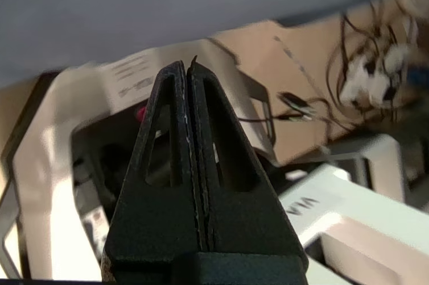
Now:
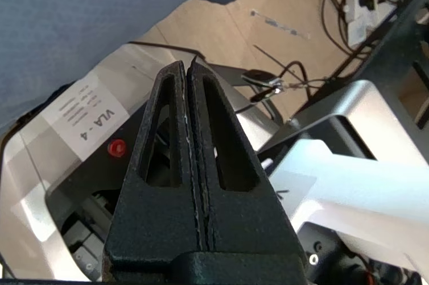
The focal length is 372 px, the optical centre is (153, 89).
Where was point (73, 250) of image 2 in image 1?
[76, 185]
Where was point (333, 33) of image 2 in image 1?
[332, 82]
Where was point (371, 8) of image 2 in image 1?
[371, 74]
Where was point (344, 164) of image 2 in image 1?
[367, 194]
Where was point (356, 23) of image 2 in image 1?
[354, 81]
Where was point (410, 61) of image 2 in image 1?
[423, 135]
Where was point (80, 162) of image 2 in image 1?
[110, 114]
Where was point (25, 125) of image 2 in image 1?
[80, 63]
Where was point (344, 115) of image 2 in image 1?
[368, 158]
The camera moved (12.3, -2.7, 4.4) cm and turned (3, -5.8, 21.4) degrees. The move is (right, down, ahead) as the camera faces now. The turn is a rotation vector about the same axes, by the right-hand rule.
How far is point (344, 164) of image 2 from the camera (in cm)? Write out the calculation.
In image 1: (367, 194)
Lens distortion: small
With the camera's turn undone = (367, 194) rotated by (-3, 5.8, -21.4) degrees = (453, 123)
Disparity in x = 453 − 344 = 109 px
Pixels from centre = 453 − 153 = 300 px
Depth = (focal length × move right − pixels from centre × move ahead) ÷ disparity = (372 × 12.3 − 300 × 4.4) ÷ 109 = (4575.6 − 1320) ÷ 109 = 3255.6 ÷ 109 = 29.9 cm
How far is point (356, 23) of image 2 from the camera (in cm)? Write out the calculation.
In image 1: (354, 81)
Lens distortion: small
With the camera's turn undone = (354, 81) rotated by (-3, 5.8, -21.4) degrees = (389, 16)
Disparity in x = 389 − 356 = 33 px
Pixels from centre = 389 − 153 = 236 px
Depth = (focal length × move right − pixels from centre × move ahead) ÷ disparity = (372 × 12.3 − 236 × 4.4) ÷ 33 = (4575.6 − 1038.4) ÷ 33 = 3537.2 ÷ 33 = 107.2 cm
